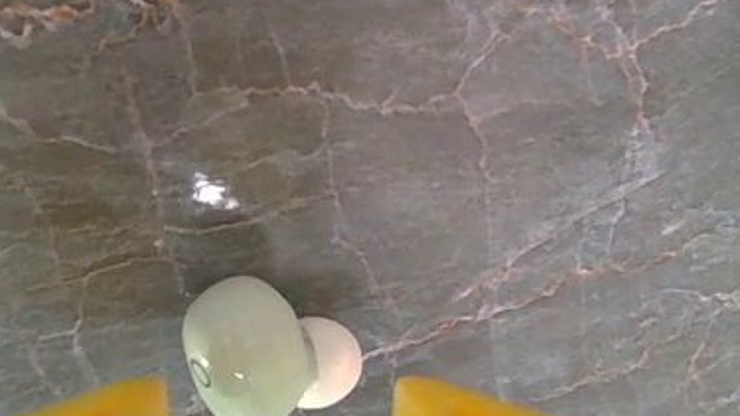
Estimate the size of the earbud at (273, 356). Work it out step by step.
Actual span ~ 1.9 cm
Edges: (243, 276), (293, 409)
Span in pixels = sqrt((293 - 243)**2 + (409 - 276)**2) = 142 px
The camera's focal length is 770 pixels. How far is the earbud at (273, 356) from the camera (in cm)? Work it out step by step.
Distance = focal length * actual span / span in pixels = 770 * 1.9 / 142 = 10.3 cm
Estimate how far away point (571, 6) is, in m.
0.097
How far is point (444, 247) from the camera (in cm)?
11.1
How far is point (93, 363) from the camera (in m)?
0.106
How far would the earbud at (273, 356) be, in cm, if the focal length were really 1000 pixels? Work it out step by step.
Distance = focal length * actual span / span in pixels = 1000 * 1.9 / 142 = 13.4 cm
